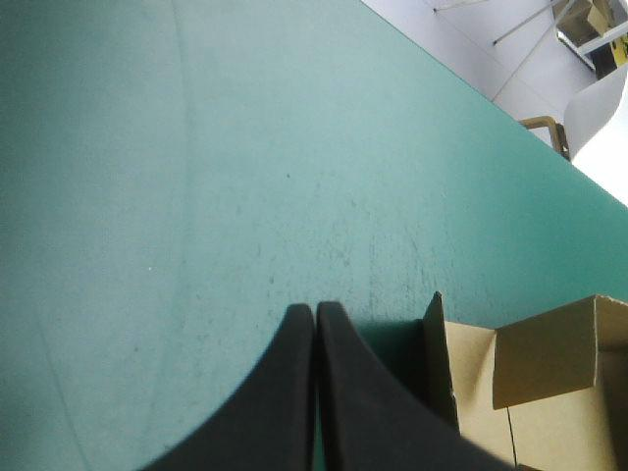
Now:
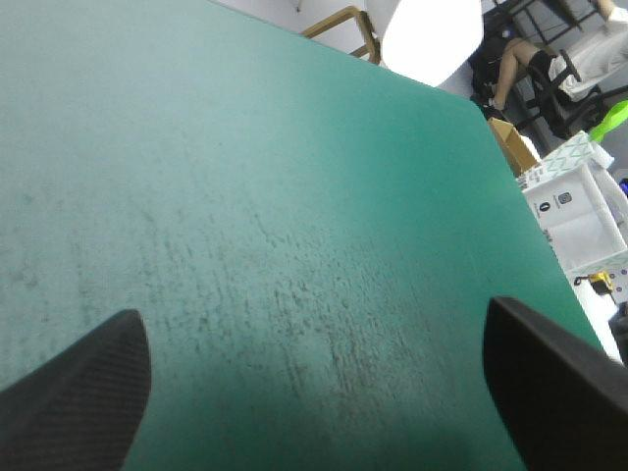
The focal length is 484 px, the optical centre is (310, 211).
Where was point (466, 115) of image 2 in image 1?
out of view
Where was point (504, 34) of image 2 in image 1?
out of view
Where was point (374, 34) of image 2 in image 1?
[565, 148]
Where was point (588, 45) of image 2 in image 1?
out of view
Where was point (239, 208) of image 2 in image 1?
[471, 263]
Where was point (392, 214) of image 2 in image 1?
hidden
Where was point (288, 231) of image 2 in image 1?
[502, 297]
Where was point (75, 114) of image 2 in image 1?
[386, 154]
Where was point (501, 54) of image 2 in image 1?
out of view
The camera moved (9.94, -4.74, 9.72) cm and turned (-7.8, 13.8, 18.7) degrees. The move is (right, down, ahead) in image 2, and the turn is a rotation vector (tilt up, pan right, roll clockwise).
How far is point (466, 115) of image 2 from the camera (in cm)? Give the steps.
In image 1: out of view, so can't triangulate
Depth: about 94.5 cm
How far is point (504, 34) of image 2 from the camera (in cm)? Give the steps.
In image 1: out of view, so can't triangulate
Depth: about 455.8 cm
